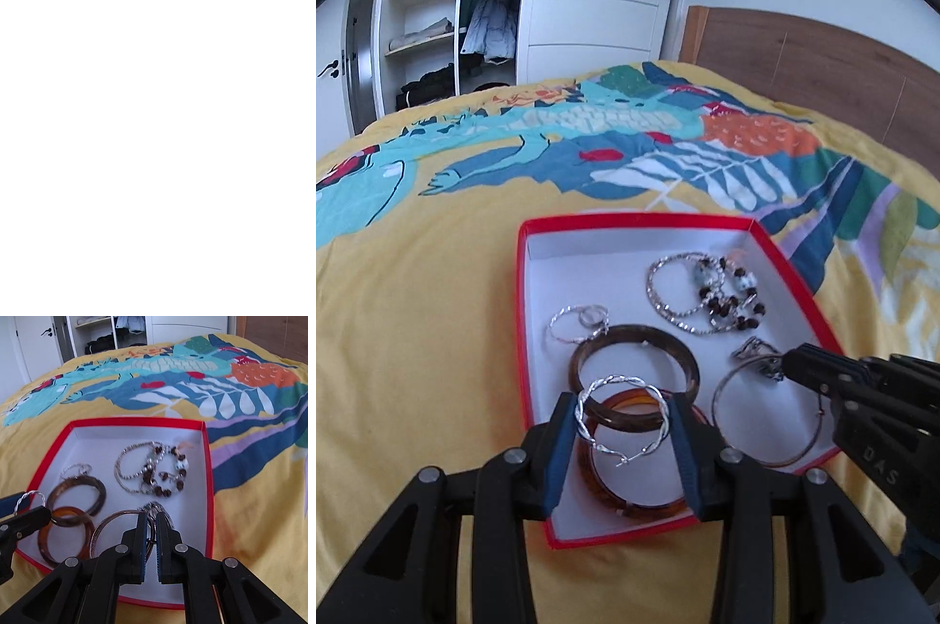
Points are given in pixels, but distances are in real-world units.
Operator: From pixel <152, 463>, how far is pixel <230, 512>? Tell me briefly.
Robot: I'd say 109 mm.
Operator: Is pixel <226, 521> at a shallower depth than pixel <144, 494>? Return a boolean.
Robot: True
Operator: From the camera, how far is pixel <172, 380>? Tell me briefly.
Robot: Close to 374 mm.
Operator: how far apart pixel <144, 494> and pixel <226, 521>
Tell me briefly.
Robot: 93 mm
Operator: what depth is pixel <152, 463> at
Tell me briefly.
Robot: The depth is 200 mm.
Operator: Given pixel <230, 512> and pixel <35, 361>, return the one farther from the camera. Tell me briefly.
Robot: Pixel <35, 361>, by depth.
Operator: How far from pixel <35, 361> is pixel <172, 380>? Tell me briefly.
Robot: It's about 2132 mm.
